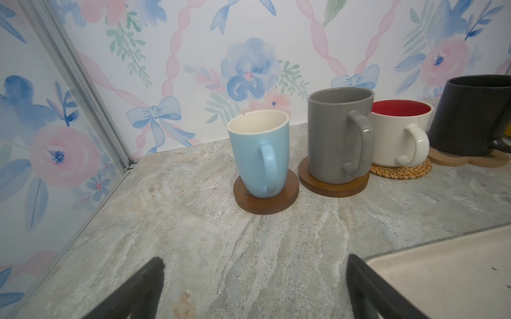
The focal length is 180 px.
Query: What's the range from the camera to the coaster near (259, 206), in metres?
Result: Approx. 0.259 m
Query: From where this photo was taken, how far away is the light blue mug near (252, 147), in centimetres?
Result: Approx. 21.3 cm
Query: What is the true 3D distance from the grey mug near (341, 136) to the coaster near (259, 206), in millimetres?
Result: Approx. 141 mm
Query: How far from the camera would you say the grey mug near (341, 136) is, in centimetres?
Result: Approx. 23.0 cm
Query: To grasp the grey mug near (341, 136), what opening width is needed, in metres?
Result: Approx. 0.086 m
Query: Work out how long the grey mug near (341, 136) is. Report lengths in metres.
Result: Approx. 0.136 m
